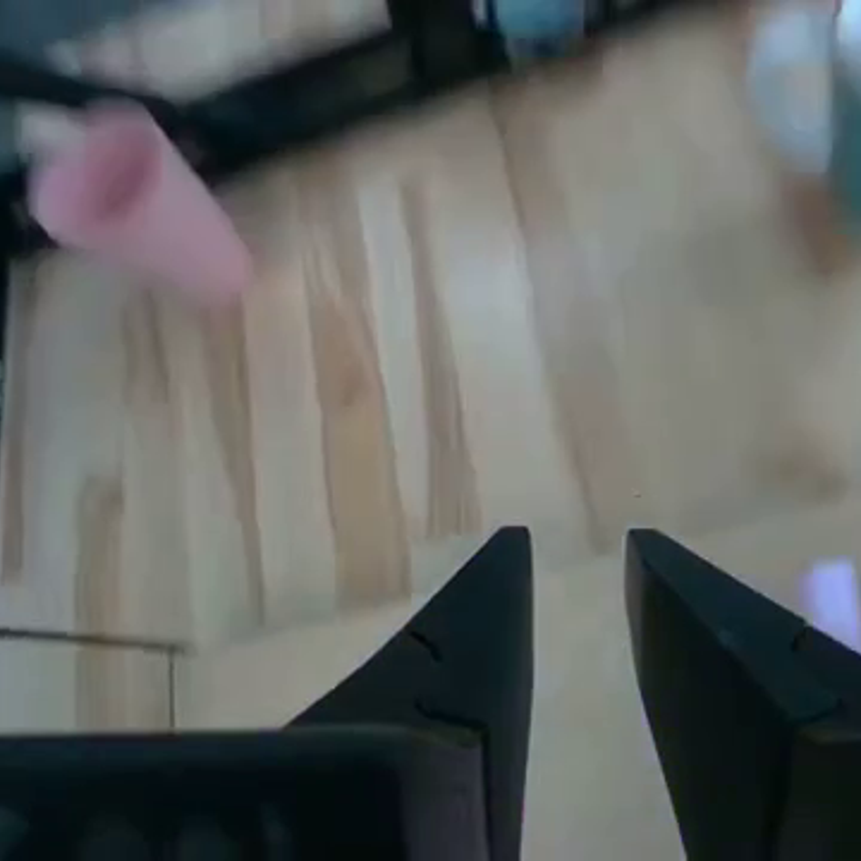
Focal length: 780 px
Q1. Is it false or true that the pink cup seen at (120,199) lies on the side of the handle seen at (790,49) opposite the left?
A1. false

Q2. Does the pink cup seen at (120,199) appear somewhere other than right of the photo's centre?
A2. yes

Q3. In a coordinate system for this image where y increases upward, would the pink cup seen at (120,199) get a higher y value than the handle seen at (790,49)?
A3. no

